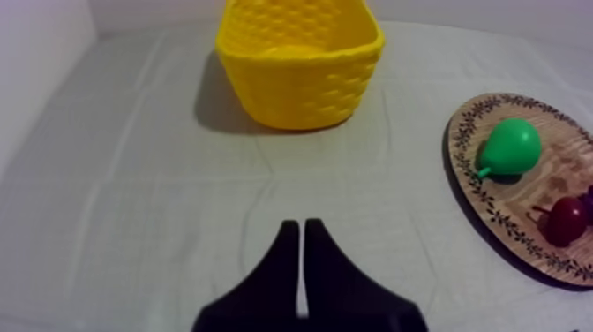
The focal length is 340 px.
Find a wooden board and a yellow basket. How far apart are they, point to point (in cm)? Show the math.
Wooden board: at (501, 199), depth ≈ 34.3 cm
Yellow basket: at (287, 71), depth ≈ 34.3 cm
Difference across the image ≈ 28.2 cm
Depth difference = 34.3 - 34.3 = 0.0 cm
Distance = sqrt(difference across the image^2 + depth difference^2) = sqrt(28.2^2 + 0.0^2) = 28.2 cm
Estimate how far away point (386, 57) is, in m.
0.565
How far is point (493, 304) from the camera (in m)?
0.262
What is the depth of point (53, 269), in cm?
29.5
